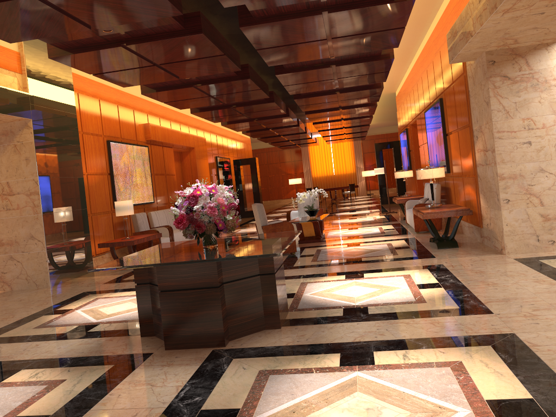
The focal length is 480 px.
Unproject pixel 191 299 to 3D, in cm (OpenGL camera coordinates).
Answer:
(-71, -91, -394)

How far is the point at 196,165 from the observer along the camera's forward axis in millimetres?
15555

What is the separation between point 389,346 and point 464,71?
212 inches

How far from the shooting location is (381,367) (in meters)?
3.16

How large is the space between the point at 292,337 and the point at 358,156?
90.2 feet

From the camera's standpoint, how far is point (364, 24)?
6473mm

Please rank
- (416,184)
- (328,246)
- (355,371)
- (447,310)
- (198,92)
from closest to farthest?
(355,371)
(447,310)
(328,246)
(198,92)
(416,184)

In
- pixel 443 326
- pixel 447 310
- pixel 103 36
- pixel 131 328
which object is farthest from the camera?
pixel 103 36

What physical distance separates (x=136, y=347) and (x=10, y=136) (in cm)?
533

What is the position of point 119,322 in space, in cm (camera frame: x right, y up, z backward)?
(-168, -140, -508)

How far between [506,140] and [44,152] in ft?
23.3

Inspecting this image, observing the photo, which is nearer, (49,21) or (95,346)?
(95,346)

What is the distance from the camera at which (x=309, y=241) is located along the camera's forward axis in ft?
32.4

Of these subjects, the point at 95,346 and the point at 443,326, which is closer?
the point at 443,326

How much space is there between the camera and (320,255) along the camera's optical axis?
8.11 m

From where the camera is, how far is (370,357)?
3352mm

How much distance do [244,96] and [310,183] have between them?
2086cm

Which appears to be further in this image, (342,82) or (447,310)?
(342,82)

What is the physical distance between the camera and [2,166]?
7.88 metres

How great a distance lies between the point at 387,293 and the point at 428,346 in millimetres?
1629

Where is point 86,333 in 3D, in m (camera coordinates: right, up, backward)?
(-1.90, -1.43, -4.77)

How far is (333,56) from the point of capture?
8.42 m

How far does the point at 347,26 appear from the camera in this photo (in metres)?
6.47
